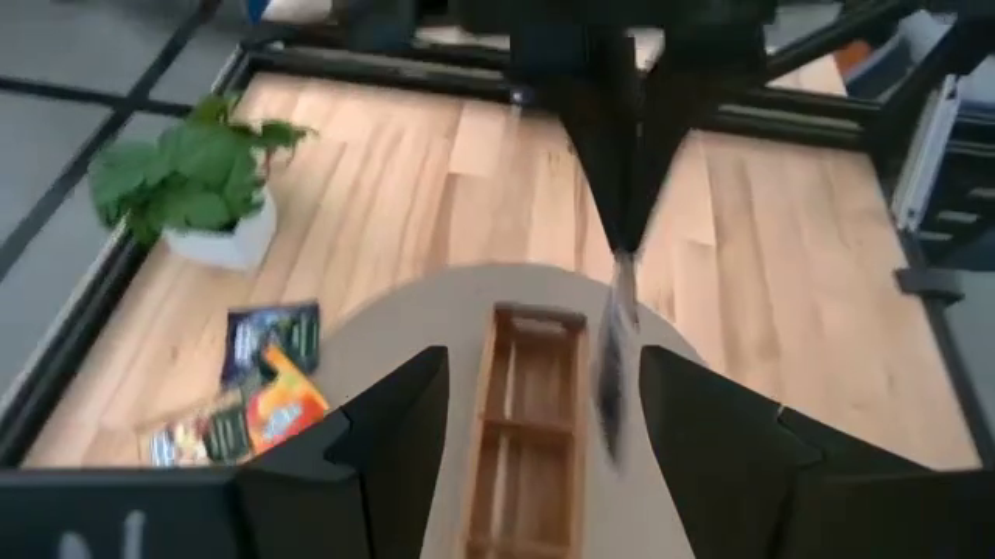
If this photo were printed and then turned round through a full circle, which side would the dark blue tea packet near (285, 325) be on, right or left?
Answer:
left
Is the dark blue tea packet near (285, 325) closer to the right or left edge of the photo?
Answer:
left
